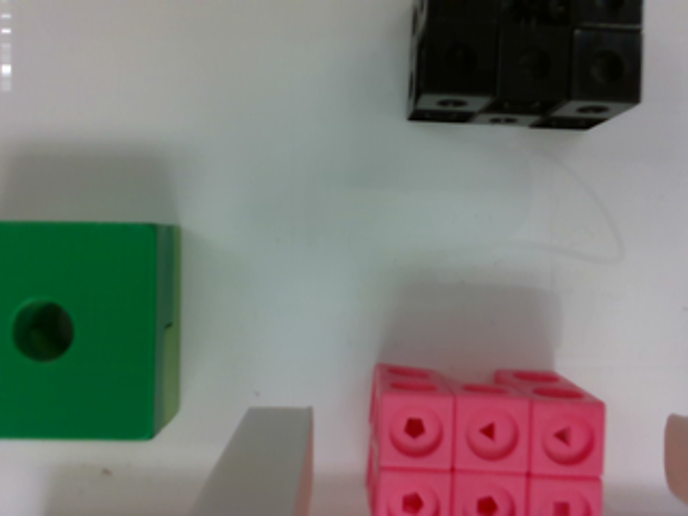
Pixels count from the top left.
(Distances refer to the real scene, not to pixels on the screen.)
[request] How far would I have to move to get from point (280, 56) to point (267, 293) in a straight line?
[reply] 7.2 centimetres
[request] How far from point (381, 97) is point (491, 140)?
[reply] 3.6 centimetres
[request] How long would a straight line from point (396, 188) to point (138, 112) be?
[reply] 8.2 centimetres
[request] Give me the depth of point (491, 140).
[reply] 20.3 centimetres
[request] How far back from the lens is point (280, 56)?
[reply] 20.2 centimetres
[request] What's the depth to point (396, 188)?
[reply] 20.2 centimetres
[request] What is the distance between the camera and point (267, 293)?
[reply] 20.1 centimetres
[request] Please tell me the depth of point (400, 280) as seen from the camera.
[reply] 20.2 centimetres
